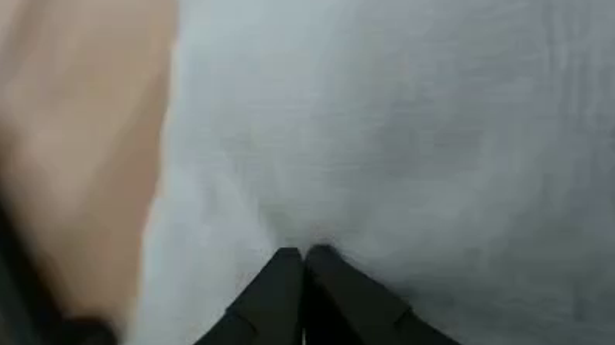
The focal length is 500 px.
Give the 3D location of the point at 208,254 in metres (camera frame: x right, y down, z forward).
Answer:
(-0.029, 0.024, 0.141)

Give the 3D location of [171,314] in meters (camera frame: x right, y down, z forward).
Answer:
(-0.042, 0.044, 0.148)

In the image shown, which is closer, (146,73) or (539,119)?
(539,119)

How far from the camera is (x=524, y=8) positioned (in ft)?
0.346

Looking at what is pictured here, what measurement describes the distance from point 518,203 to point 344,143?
0.039m

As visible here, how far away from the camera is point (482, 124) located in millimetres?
107

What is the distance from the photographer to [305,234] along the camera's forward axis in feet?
0.404

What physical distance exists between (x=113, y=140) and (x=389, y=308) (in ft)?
0.420

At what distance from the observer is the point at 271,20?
13.6cm

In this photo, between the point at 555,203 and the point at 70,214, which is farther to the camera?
the point at 70,214

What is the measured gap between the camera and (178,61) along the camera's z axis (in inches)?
6.02

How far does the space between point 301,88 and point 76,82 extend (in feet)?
0.333

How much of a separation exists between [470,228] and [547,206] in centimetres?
1.4

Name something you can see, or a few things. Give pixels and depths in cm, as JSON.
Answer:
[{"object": "white cloth", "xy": [468, 118], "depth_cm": 10.9}]

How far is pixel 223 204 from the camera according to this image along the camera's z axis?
0.456 ft

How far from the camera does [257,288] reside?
0.082 m

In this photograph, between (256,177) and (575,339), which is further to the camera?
(256,177)

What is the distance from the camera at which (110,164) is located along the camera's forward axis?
17.1 centimetres
